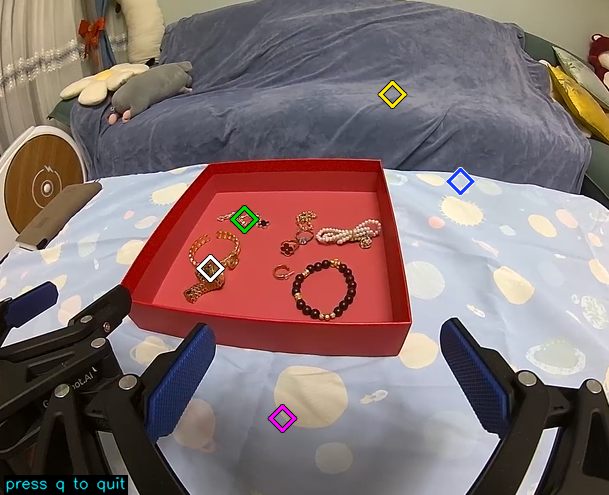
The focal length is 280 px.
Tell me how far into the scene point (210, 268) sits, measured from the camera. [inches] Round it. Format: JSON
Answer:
{"answer_in": 10}
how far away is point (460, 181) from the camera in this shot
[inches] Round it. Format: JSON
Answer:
{"answer_in": 15}
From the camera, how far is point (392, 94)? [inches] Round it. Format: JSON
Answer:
{"answer_in": 32}
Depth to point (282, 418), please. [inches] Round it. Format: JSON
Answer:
{"answer_in": 7}
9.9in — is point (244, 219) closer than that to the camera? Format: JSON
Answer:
{"answer": false}
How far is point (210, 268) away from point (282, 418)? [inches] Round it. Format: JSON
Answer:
{"answer_in": 6}
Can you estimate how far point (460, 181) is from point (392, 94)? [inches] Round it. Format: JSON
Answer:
{"answer_in": 24}
